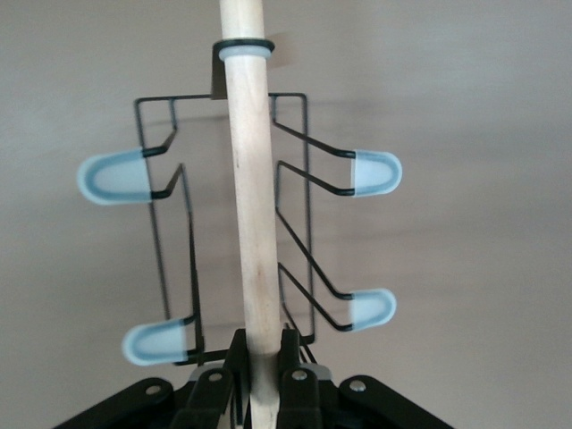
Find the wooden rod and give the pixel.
(x=253, y=224)

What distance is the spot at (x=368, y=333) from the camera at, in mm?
412 millimetres

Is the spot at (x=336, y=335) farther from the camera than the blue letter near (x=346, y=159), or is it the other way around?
not in the image

